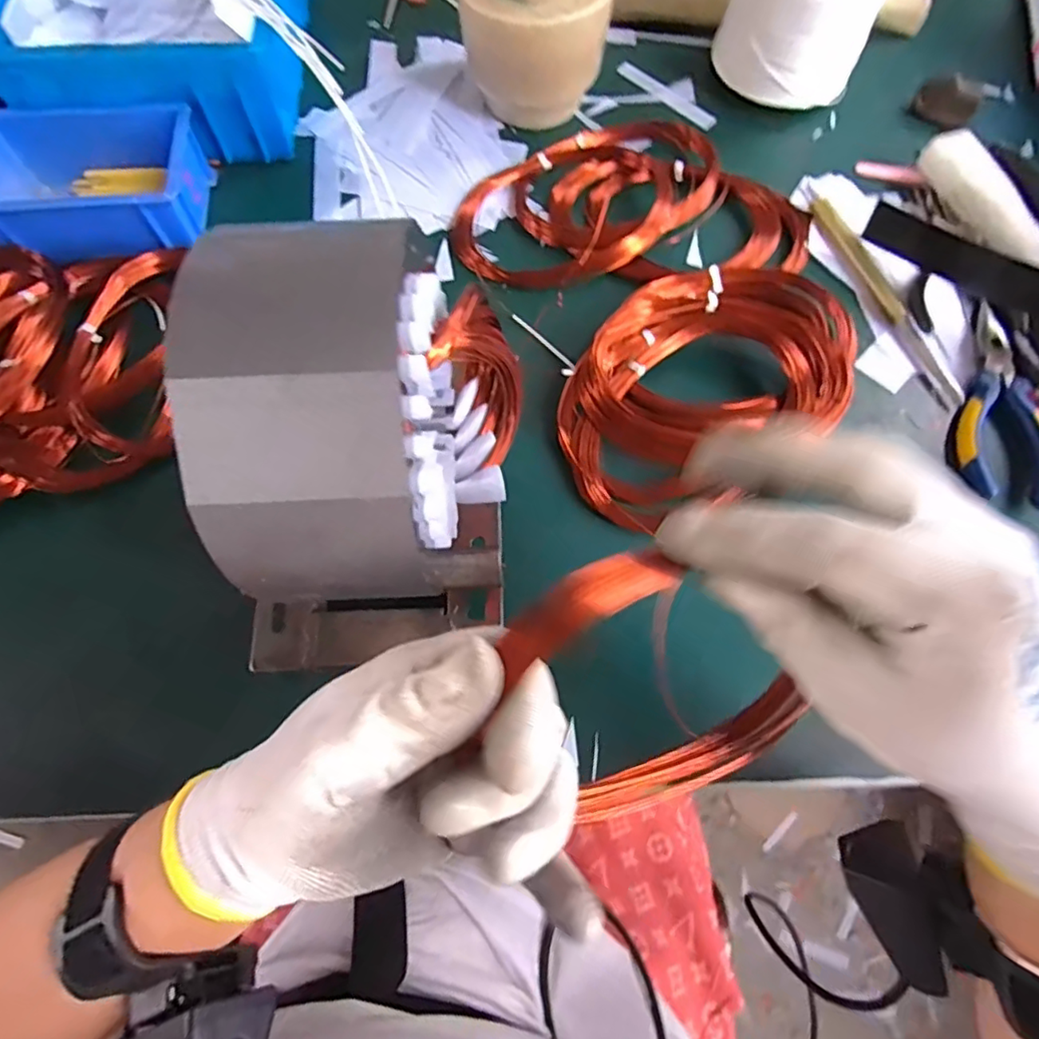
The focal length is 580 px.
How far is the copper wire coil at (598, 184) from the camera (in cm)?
43.3
